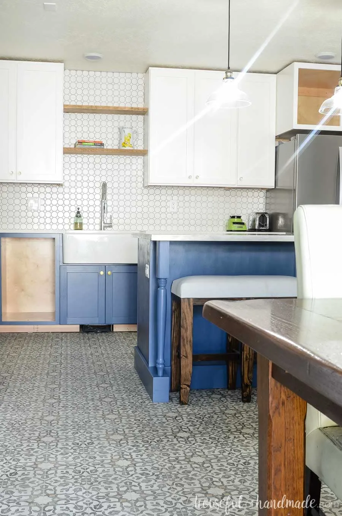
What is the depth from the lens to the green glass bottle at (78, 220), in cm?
499.6
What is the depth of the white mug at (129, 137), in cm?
510.9
